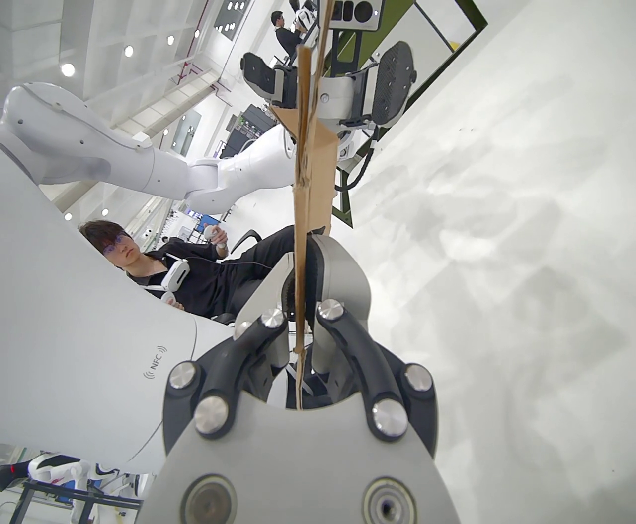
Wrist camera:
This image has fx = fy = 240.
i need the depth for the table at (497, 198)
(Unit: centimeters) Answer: roughly 26 cm
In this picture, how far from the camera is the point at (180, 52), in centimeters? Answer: roughly 472 cm
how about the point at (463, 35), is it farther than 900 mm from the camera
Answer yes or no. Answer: yes
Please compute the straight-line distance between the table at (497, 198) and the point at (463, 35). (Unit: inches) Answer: roughly 83 in
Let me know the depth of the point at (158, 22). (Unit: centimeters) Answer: roughly 385 cm
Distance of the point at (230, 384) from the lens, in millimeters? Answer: roughly 64 mm
